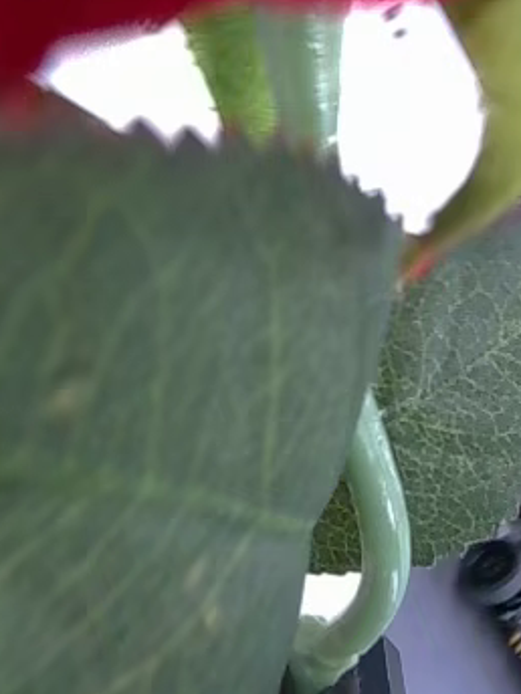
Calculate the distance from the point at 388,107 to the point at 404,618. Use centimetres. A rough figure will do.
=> about 150 cm
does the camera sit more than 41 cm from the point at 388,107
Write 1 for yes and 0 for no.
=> 1
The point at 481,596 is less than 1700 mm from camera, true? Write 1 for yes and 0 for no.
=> 0
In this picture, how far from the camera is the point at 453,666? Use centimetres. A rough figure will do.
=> about 213 cm
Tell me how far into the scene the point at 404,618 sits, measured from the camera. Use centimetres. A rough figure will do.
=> about 202 cm
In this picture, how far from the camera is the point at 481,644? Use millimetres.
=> about 2269 mm
